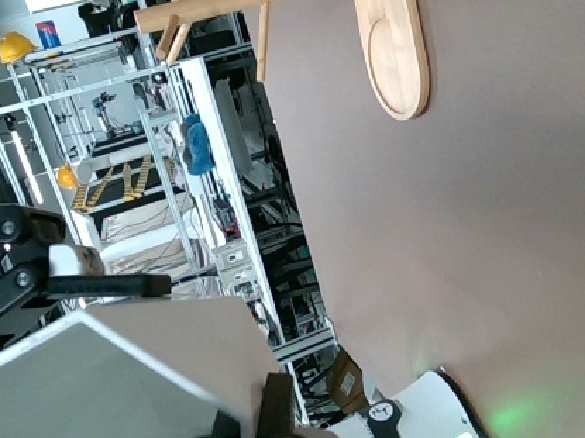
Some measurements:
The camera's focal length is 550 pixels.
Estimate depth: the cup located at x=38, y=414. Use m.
0.149m.
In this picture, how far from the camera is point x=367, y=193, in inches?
37.0in.
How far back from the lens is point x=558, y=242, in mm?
506mm.
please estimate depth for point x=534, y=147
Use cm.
49.4cm.
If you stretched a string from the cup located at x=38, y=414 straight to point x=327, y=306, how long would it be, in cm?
136.4cm.
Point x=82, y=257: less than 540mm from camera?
Yes.
